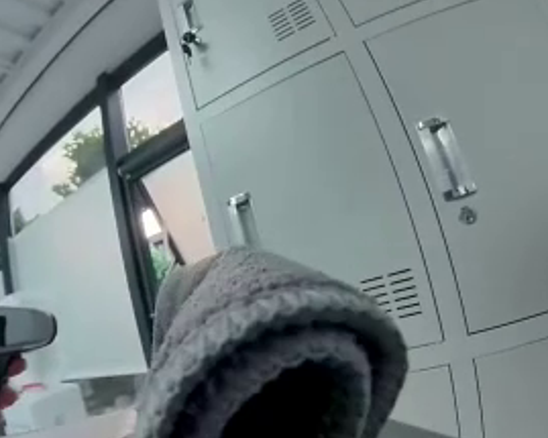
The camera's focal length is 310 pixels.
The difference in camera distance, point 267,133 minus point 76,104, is -1.41 m.
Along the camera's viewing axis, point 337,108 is 0.43 m out.
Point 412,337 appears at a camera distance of 0.36 m.
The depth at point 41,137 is 2.02 m.
